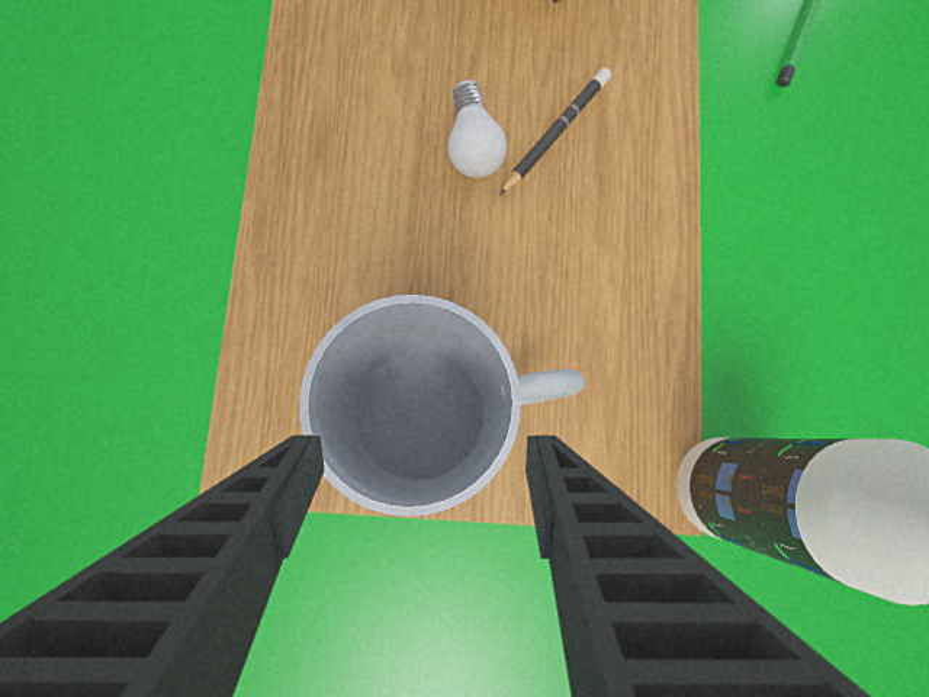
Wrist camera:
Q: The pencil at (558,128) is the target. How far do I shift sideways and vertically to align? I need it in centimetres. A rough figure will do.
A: 7 to the right, 7 up
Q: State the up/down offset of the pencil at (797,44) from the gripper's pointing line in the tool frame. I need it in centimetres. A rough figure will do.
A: 12 up
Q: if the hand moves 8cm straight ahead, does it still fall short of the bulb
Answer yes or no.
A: yes
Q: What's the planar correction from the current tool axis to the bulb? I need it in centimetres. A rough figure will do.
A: 1 to the right, 7 up
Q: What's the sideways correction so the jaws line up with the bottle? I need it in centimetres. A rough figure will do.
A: 14 to the right
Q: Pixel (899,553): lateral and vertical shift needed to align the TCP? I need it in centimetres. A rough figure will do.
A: 15 to the right, 5 down
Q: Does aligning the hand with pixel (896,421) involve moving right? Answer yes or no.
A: yes
